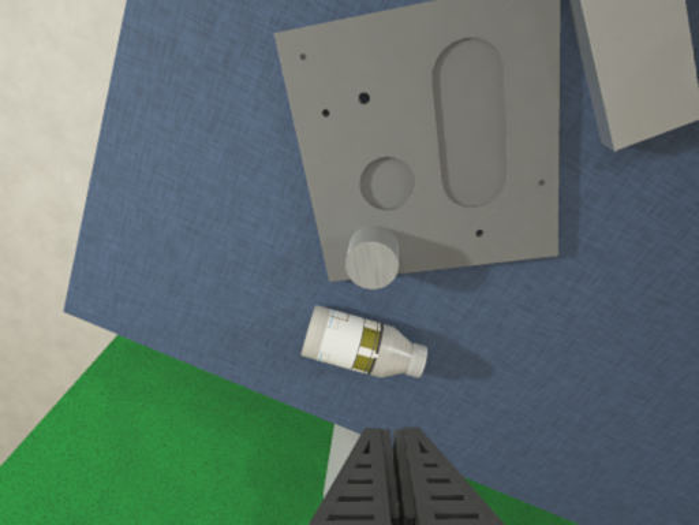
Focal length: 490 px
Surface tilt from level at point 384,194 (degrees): 0°
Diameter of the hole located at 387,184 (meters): 0.05 meters
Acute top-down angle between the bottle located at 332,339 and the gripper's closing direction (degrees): 16°
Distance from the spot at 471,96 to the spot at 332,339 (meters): 0.23 meters
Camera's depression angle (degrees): 63°
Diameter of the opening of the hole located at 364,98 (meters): 0.01 meters
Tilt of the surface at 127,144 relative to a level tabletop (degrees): 0°
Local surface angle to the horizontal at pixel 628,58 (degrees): 0°
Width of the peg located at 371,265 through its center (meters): 0.04 meters
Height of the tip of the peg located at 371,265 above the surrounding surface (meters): 0.03 meters
